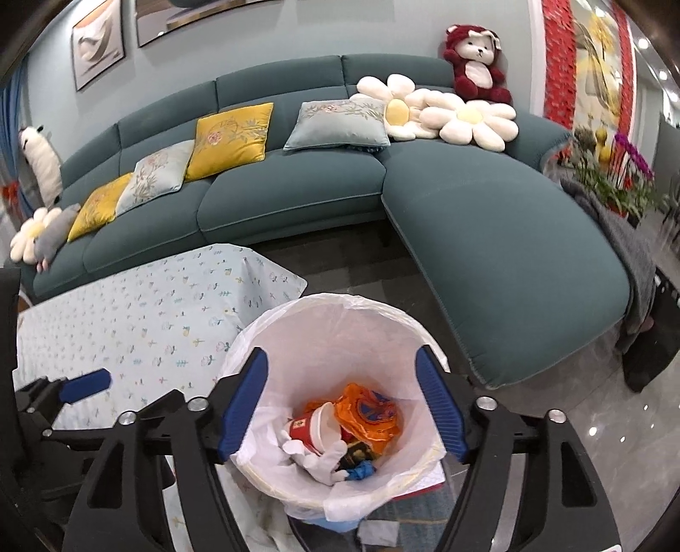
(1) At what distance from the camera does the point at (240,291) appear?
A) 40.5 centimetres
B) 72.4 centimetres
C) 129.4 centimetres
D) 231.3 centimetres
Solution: A
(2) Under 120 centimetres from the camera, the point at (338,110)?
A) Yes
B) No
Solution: A
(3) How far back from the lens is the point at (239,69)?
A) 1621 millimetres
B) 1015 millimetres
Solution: B
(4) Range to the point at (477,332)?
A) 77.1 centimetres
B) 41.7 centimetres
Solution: B
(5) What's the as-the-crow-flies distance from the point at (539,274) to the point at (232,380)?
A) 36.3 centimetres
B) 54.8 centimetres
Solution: B
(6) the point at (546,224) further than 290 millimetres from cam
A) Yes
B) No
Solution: A
